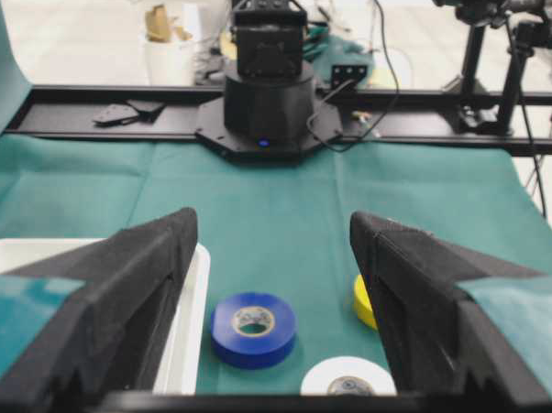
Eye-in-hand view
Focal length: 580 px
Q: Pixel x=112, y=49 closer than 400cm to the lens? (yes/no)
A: yes
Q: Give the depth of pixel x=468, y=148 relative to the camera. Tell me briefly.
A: 84.1cm or so.
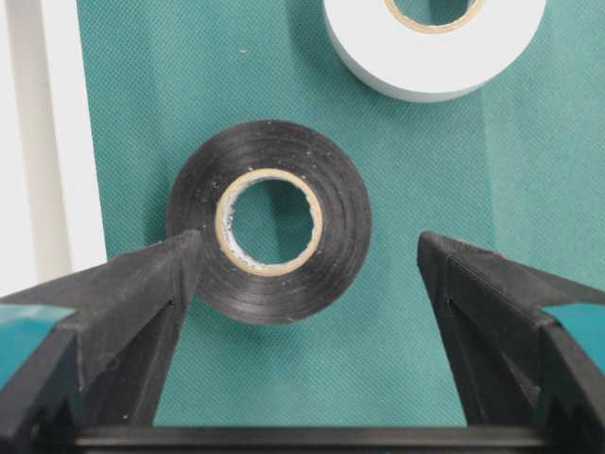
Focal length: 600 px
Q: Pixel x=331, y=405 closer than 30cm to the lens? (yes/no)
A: yes
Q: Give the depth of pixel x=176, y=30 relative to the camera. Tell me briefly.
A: 22.4cm or so.
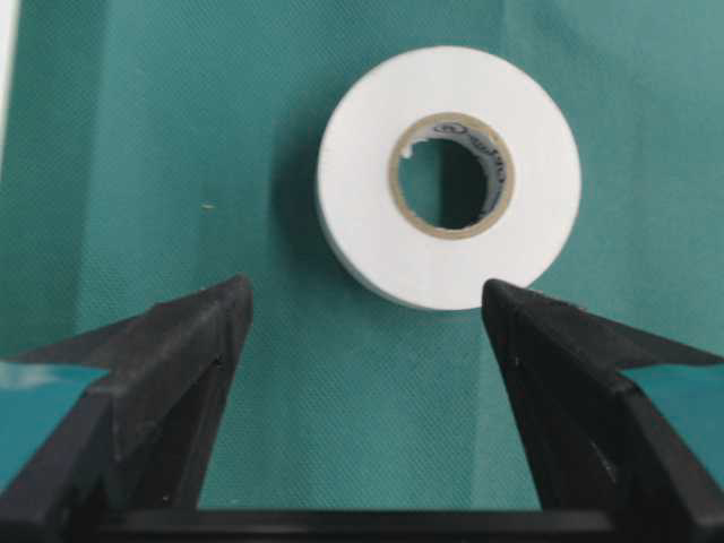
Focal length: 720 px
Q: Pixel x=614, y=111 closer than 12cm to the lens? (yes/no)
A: no
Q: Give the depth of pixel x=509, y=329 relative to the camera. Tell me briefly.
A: 14.1cm or so.
